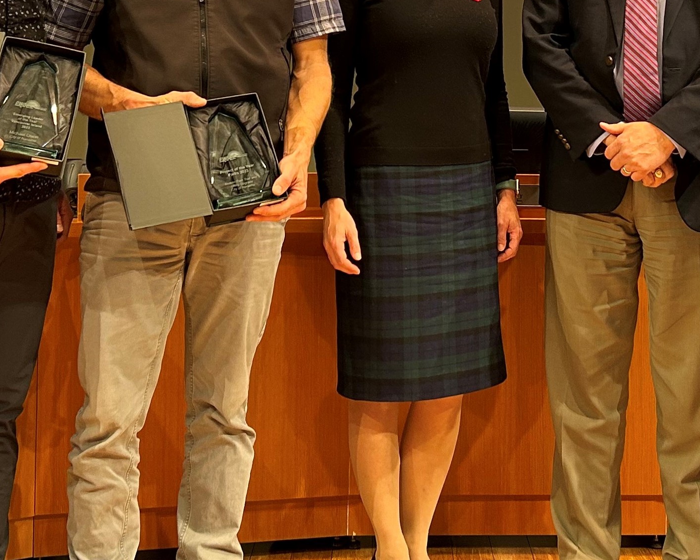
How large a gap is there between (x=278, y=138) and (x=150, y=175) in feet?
1.10

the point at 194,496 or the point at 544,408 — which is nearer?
the point at 194,496

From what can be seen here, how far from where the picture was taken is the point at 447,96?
2287 millimetres

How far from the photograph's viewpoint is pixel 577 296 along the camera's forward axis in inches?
91.3

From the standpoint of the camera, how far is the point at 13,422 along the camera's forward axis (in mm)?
2182

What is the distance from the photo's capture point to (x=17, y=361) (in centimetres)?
212

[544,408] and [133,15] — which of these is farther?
[544,408]

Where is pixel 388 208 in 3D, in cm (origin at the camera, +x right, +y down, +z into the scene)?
(8, -15, 231)

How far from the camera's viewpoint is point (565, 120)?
2226 mm

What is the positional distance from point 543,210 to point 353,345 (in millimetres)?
686

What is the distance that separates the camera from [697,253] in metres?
2.21

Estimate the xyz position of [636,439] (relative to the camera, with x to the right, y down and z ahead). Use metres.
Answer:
(0.71, 0.40, 2.78)

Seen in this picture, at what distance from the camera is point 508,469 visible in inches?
112

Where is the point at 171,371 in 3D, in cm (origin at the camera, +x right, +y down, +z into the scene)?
(-42, 21, 274)

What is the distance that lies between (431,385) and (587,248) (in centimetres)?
43

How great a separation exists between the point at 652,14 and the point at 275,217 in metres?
0.85

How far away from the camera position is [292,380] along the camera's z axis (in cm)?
278

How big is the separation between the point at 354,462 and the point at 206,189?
782 mm

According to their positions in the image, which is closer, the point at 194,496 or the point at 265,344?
the point at 194,496

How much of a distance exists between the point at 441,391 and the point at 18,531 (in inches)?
44.4

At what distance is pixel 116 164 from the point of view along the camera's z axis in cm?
195
